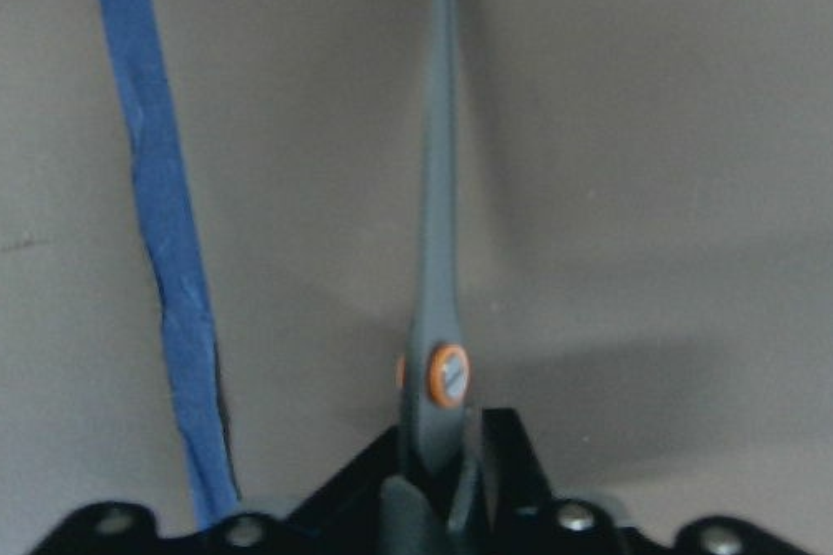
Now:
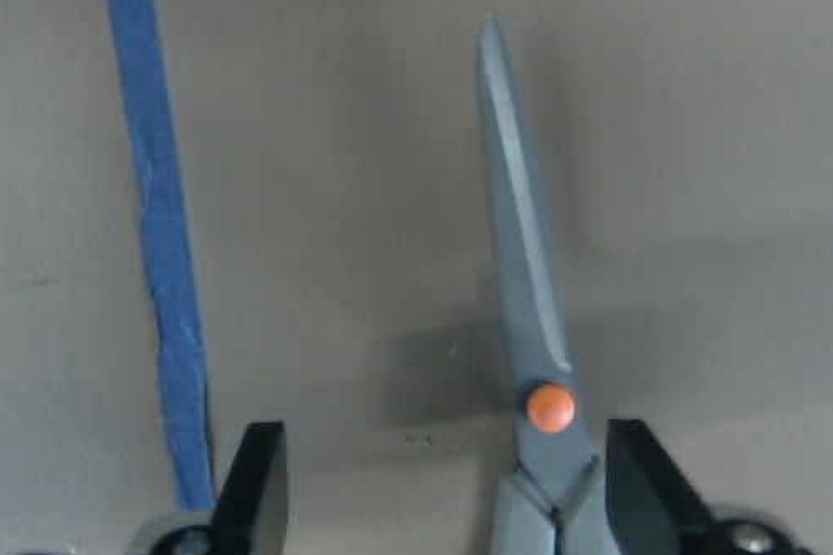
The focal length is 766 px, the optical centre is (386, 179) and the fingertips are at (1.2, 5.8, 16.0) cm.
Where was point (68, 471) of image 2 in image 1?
[69, 454]
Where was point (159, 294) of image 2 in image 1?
[159, 253]
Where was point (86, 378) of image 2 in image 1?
[83, 349]
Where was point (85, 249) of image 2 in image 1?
[73, 205]
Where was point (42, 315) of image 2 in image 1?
[29, 281]
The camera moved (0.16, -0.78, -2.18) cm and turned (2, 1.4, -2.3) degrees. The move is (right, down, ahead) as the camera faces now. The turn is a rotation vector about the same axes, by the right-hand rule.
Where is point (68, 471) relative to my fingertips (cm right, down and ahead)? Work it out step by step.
Match in image 1: (69, 454)
Lens distortion: small
With the camera's turn undone = (69, 454) rotated by (-2, -1.4, 2.3) degrees = (31, 474)
Disparity in x = 31 - 68 = -37 px
Pixels from centre = 31 - 386 = -355 px
Depth = (focal length · move right - pixels from centre · move ahead) / disparity = (766 · 0.16 - (-355) · (-2.18)) / (-37) = (122.56 - 773.9) / (-37) = -651.34 / (-37) = 17.6 cm
Right of the camera = (x - centre x) · depth / focal length = (68 - 386) · 17.6 / 766 = -7.3 cm
Down from the camera = (y - centre y) · depth / focal length = (471 - 179) · 17.6 / 766 = 6.7 cm
Offset = (right, down, depth) - fingertips = (-7.3, 6.7, 17.6) - (1.2, 5.8, 16.0) = (-8.5, 0.9, 1.6) cm
Between the fingers? no
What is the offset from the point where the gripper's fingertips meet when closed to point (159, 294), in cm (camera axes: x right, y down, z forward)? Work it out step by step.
Match in image 1: (159, 253)
Lens distortion: small
With the camera's turn undone = (159, 253) rotated by (-2, -1.4, 2.3) degrees = (134, 271)
Disparity in x = 134 - 159 = -25 px
Pixels from centre = 134 - 386 = -252 px
Depth = (focal length · move right - pixels from centre · move ahead) / disparity = (766 · 0.16 - (-252) · (-2.18)) / (-25) = (122.56 - 549.36) / (-25) = -426.8 / (-25) = 17.1 cm
Right of the camera = (x - centre x) · depth / focal length = (159 - 386) · 17.1 / 766 = -5.1 cm
Down from the camera = (y - centre y) · depth / focal length = (294 - 179) · 17.1 / 766 = 2.6 cm
Offset = (right, down, depth) - fingertips = (-5.1, 2.6, 17.1) - (1.2, 5.8, 16.0) = (-6.3, -3.2, 1.1) cm
Between the fingers? no
